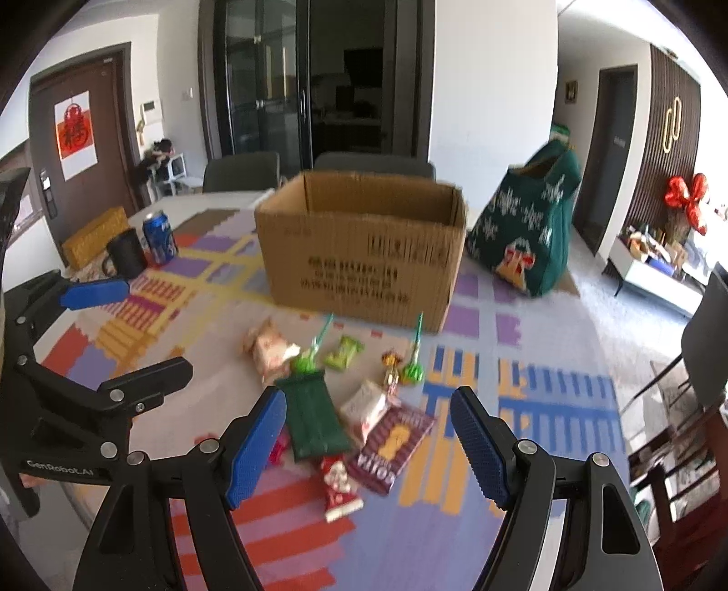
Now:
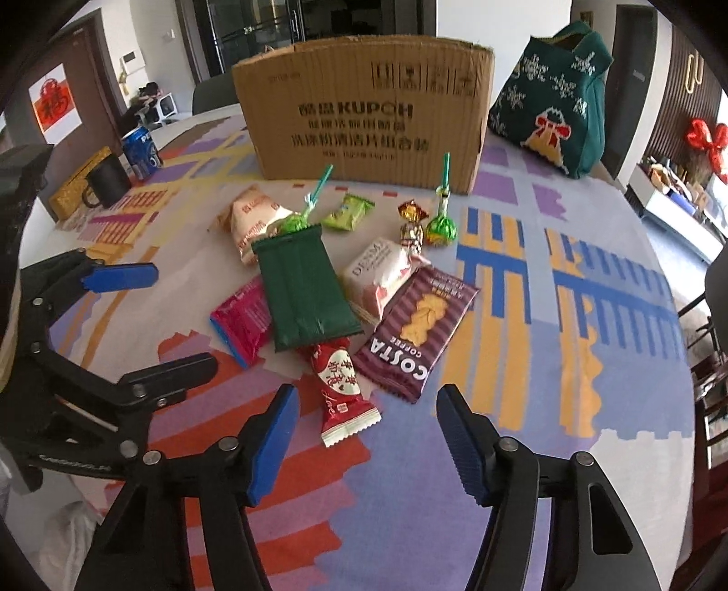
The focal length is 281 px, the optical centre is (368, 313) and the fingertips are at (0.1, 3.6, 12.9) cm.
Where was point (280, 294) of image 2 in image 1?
[296, 421]
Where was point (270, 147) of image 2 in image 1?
[282, 282]
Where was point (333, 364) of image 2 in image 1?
[333, 471]
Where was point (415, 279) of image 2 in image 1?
[390, 413]
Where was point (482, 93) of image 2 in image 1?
[452, 264]
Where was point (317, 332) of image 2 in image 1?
[323, 449]
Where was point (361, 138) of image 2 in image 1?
[356, 290]
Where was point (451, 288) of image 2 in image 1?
[415, 420]
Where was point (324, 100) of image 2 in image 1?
[329, 258]
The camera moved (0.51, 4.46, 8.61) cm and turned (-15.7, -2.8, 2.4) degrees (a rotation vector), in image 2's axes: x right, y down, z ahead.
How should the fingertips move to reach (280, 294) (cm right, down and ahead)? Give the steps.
In image 1: (296, 421)
Lens distortion: too large to triangulate
Depth by eye ≈ 16.6 cm
Right of the camera ≈ -5.4 cm
Down from the camera ≈ -1.1 cm
Offset = (right, down, depth) − fingertips = (-5.4, -1.1, 16.6) − (0.1, 3.6, 12.9) = (-5.5, -4.7, 3.7) cm
Between the fingers? no
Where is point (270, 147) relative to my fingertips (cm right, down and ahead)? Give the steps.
In image 1: (282, 282)
Lens distortion: too large to triangulate
Depth by eye ≈ 24.0 cm
Right of the camera ≈ -10.1 cm
Down from the camera ≈ -17.1 cm
Offset = (right, down, depth) − fingertips = (-10.1, -17.1, 24.0) − (0.1, 3.6, 12.9) = (-10.2, -20.7, 11.1) cm
Between the fingers? no
